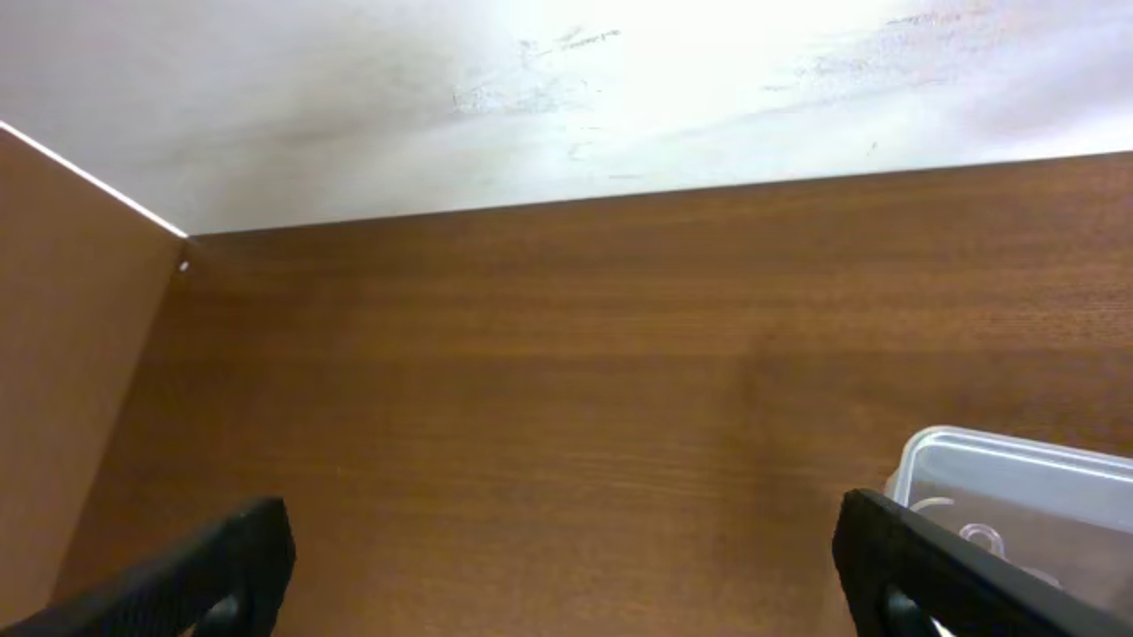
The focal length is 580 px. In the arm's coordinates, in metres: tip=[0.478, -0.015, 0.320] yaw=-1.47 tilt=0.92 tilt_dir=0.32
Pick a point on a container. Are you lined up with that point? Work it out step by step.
Container: pixel (1032, 498)
Spot straight below the gripper: (701, 571)
Error right in the picture ≈ 0.195 m
Error up in the picture ≈ 0.038 m
Picture right, in the arm's axes = (cos(yaw), sin(yaw)) = (cos(-1.47), sin(-1.47)) = (0.101, -0.995)
Picture up, in the arm's axes = (-sin(yaw), cos(yaw)) = (0.995, 0.101)
Move = error right * picture right + error up * picture up = 0.195 * (0.101, -0.995) + 0.038 * (0.995, 0.101) = (0.058, -0.190) m
Goal = tip + move = (0.478, -0.015) + (0.058, -0.190) = (0.536, -0.205) m
Distance to move = sqrt(0.058^2 + (-0.190)^2) = 0.199 m
Lined up (within 0.02 m)? 0.199 >= 0.02, so no
